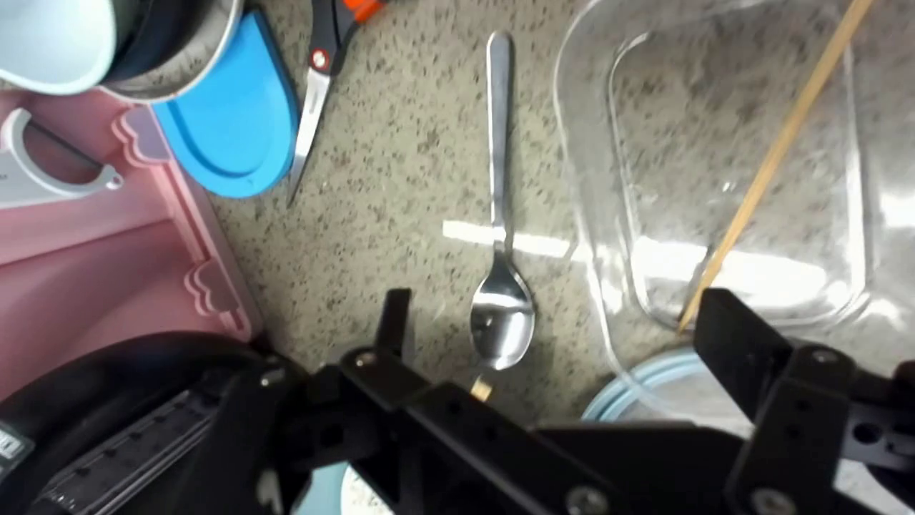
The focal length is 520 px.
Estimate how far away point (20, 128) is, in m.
0.29
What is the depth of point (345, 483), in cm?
35.1
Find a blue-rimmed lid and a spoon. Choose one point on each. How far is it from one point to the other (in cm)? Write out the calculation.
Blue-rimmed lid: at (230, 122), depth ≈ 34.4 cm
Spoon: at (503, 305), depth ≈ 29.9 cm
Gap across the image ≈ 21.0 cm
Depth gap = 34.4 - 29.9 = 4.5 cm
Straight-line distance = √(gap across the image² + depth gap²) = √(21.0² + 4.5²) = 21.5 cm
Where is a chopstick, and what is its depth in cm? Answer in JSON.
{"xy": [849, 23], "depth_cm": 17.5}
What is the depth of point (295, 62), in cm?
32.1
